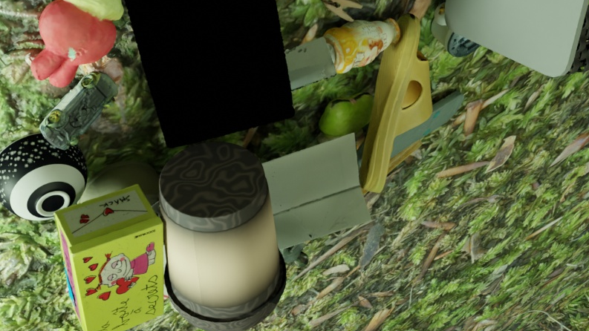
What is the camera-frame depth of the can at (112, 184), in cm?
95.3
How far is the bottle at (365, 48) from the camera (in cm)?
93.4
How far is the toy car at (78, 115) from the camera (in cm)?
81.0
